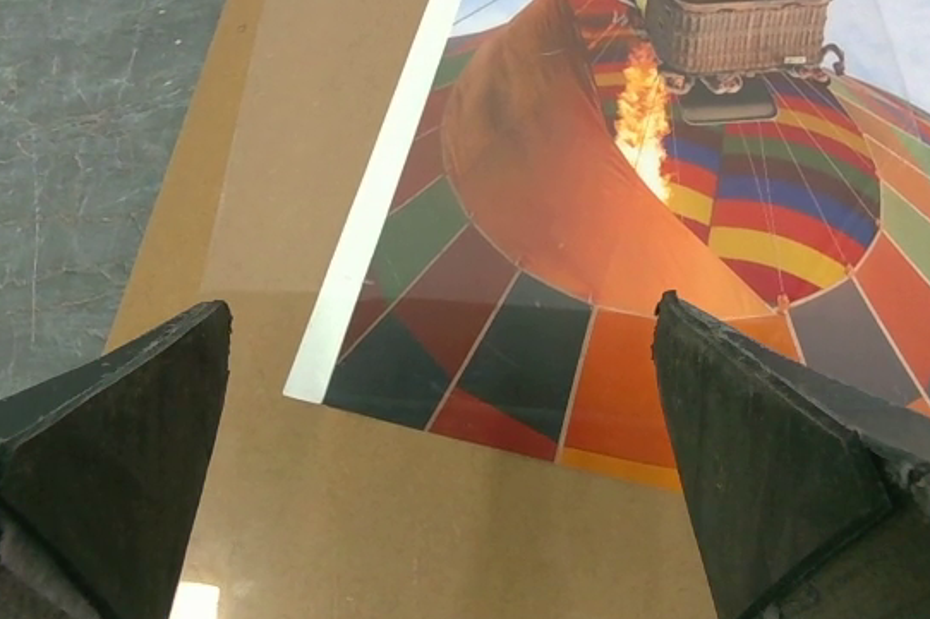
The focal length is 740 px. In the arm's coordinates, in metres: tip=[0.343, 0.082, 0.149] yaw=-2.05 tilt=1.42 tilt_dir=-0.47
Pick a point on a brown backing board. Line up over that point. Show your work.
Brown backing board: at (383, 530)
Spot straight below the gripper: (470, 466)
Error right in the image ≈ -0.030 m
Error up in the image ≈ -0.021 m
Image right, in the arm's axes = (cos(yaw), sin(yaw)) = (cos(-2.05), sin(-2.05)) = (-0.461, -0.887)
Image up, in the arm's axes = (-sin(yaw), cos(yaw)) = (0.887, -0.461)
Move = error right · image right + error up · image up = -0.030 · (-0.461, -0.887) + (-0.021) · (0.887, -0.461) = (-0.005, 0.036) m
Target = tip + move = (0.343, 0.082) + (-0.005, 0.036) = (0.338, 0.118) m
Length of the move = √((-0.005)² + 0.036²) = 0.036 m
Lined up to begin with (within 0.02 m)? 0.036 ≥ 0.02, so no
